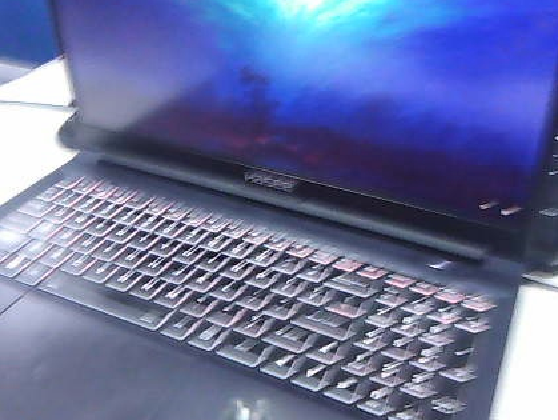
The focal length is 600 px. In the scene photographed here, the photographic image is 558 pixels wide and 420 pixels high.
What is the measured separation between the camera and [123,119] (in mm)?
474

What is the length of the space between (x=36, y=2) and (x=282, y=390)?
69.3 cm

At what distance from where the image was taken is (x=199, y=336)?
34.6 cm

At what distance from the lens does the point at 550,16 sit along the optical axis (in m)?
0.295

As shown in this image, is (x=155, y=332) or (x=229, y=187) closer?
(x=155, y=332)

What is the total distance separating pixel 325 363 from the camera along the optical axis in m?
0.327

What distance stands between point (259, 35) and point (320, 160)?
92 mm

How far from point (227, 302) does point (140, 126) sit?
6.88 inches

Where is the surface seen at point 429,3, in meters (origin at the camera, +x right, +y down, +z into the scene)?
(0.081, -0.112, 0.319)

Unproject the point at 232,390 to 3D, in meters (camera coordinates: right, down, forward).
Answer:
(-0.024, 0.091, 0.317)

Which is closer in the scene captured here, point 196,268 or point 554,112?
point 554,112

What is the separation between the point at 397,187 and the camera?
389mm

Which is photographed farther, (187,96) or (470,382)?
(187,96)

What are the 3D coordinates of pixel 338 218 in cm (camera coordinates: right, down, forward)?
(4.2, 0.6, 41.9)

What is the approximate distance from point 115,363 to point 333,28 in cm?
22.4

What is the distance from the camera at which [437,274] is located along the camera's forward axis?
38.2cm

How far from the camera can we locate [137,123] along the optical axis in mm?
471

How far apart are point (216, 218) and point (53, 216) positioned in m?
0.118

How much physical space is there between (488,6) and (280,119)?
6.02 inches

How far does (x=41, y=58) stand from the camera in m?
0.855

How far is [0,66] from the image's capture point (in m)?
0.865
